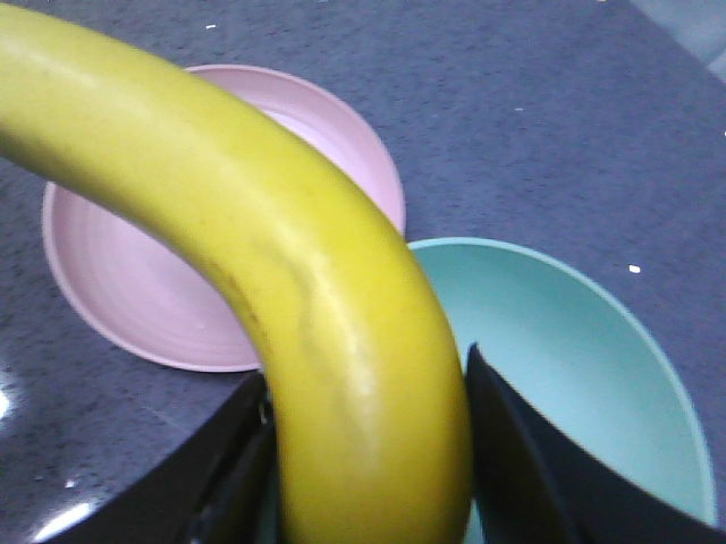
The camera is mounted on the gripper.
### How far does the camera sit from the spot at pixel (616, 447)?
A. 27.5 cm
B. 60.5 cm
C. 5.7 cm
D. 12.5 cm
A. 27.5 cm

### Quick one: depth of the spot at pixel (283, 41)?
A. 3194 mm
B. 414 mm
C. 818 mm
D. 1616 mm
B. 414 mm

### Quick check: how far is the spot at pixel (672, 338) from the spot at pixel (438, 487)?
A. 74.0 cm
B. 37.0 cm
B. 37.0 cm

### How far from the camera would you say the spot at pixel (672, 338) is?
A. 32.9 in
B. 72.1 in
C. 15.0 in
C. 15.0 in

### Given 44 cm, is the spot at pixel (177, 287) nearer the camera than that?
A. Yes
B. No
A. Yes

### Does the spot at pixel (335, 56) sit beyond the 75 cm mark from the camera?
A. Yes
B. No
B. No

